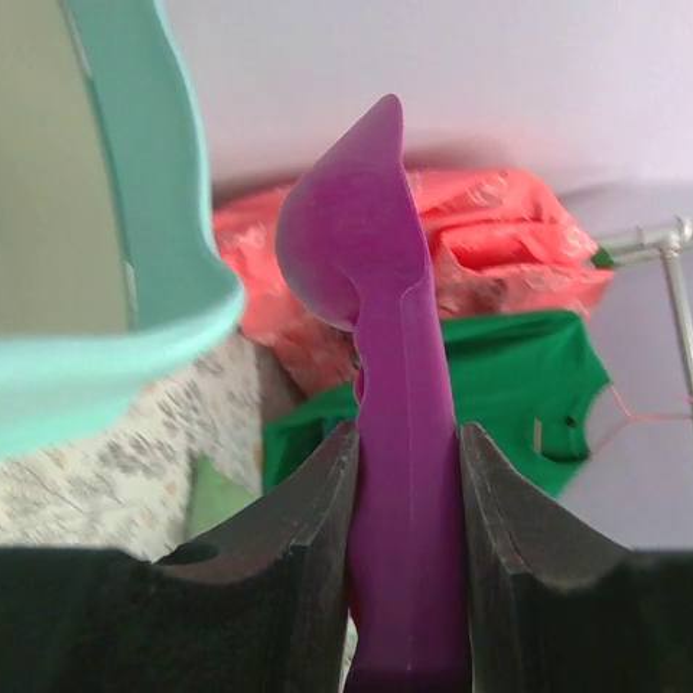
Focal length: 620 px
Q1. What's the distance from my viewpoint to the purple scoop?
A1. 18.1 centimetres.

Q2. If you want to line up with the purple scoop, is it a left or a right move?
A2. Left, that's it.

